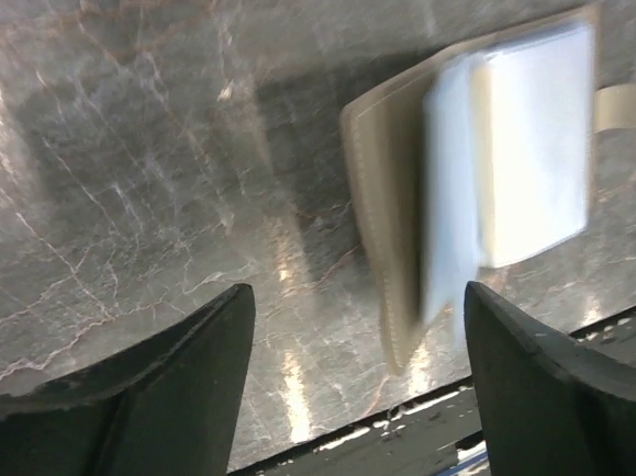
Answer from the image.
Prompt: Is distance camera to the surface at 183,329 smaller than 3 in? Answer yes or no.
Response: No

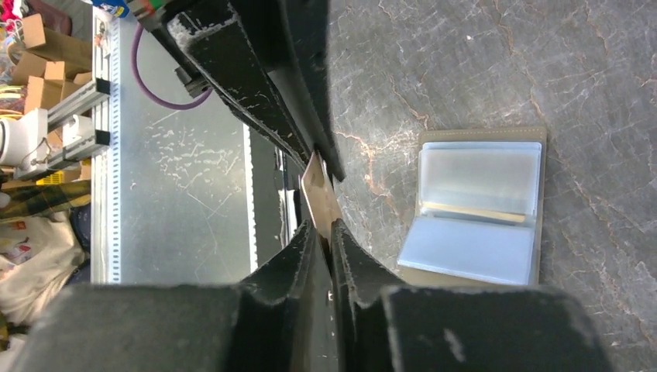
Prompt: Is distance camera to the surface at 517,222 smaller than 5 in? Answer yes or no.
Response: No

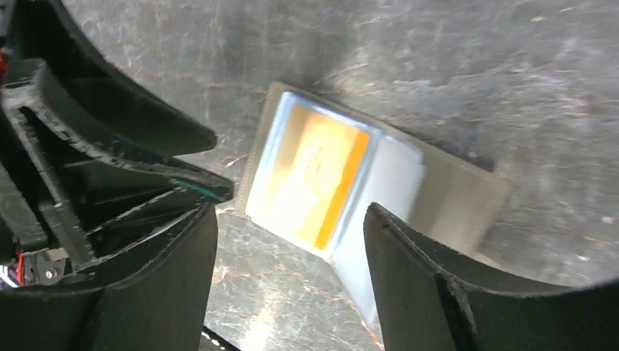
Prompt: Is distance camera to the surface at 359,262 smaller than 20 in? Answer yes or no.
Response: Yes

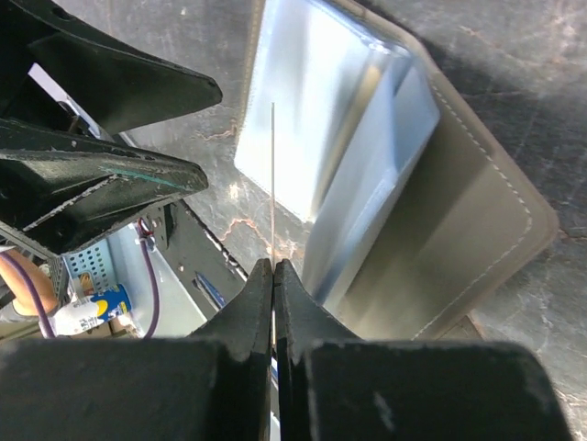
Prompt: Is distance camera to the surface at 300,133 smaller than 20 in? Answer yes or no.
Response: Yes

